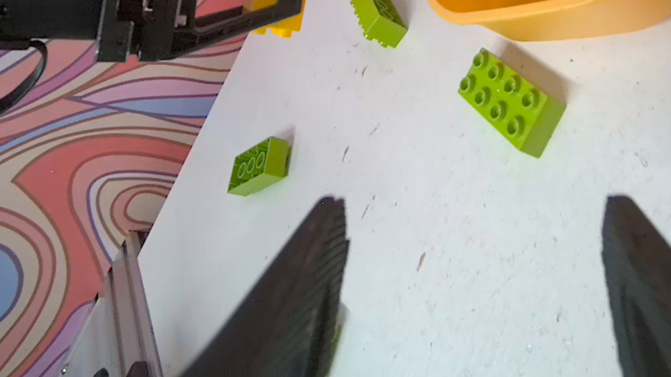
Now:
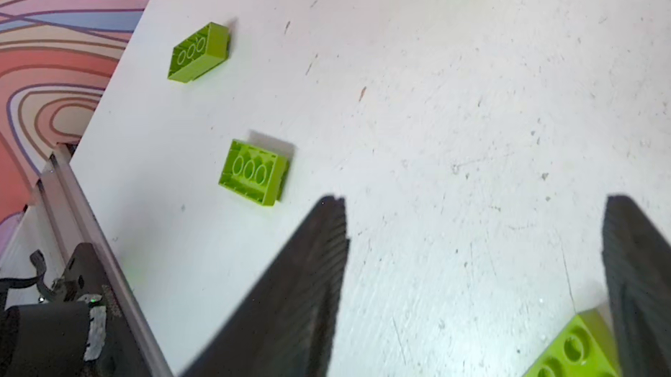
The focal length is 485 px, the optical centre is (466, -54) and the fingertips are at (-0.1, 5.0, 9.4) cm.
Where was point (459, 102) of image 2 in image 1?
[534, 308]
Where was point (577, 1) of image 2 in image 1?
out of view
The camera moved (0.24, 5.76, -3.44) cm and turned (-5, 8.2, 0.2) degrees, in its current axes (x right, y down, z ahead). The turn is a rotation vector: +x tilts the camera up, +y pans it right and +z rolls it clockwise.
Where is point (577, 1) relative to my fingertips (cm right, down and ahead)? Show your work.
Match in image 1: out of view, so can't triangulate
Estimated depth ≈ 26.8 cm
Right of the camera ≈ 6.2 cm
Down from the camera ≈ 2.8 cm
Offset = (right, down, depth) - fingertips = (6.2, 2.8, 26.8) - (-0.1, 5.0, 9.4) = (6.3, -2.2, 17.4) cm
Between the fingers? no
